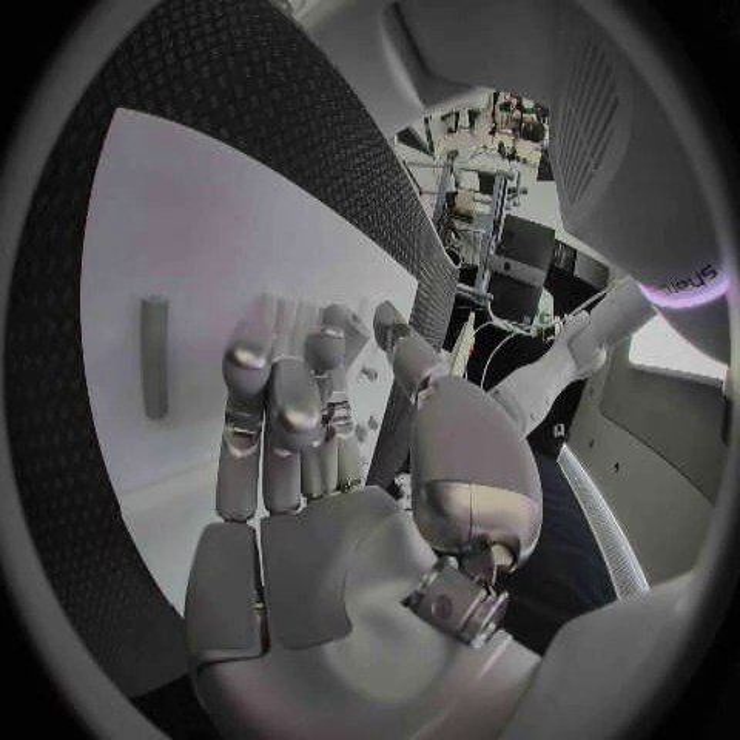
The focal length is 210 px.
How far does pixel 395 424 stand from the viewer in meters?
0.50

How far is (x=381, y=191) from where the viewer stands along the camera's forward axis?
7.72 inches

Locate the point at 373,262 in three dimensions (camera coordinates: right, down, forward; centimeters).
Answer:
(1.0, -9.4, 21.8)

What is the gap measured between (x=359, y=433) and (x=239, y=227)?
23.9 centimetres

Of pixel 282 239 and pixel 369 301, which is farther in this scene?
pixel 369 301

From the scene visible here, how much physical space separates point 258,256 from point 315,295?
0.06 m

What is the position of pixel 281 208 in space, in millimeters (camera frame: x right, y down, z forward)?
(-56, -86, 116)

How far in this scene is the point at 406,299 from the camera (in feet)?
1.05

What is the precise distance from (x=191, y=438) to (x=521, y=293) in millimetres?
1390

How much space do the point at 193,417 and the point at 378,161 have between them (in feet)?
0.81

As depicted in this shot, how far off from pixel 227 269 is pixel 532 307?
1.35m

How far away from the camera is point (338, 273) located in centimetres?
18.0

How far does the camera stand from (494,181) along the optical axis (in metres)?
0.94

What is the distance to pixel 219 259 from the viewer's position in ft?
0.31

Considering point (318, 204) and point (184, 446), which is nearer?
point (184, 446)

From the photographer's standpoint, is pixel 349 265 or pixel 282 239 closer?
pixel 282 239

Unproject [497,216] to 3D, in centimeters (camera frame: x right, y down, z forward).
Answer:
(79.3, -72.9, 96.0)

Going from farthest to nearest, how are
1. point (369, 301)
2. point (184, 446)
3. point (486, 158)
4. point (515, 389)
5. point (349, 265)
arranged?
point (486, 158)
point (515, 389)
point (369, 301)
point (349, 265)
point (184, 446)

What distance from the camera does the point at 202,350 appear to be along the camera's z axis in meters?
0.10

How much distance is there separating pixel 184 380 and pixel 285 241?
9.9 cm

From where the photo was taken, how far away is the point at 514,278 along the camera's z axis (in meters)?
0.95

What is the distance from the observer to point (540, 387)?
32.3cm

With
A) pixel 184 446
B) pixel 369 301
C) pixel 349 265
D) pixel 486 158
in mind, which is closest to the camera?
pixel 184 446
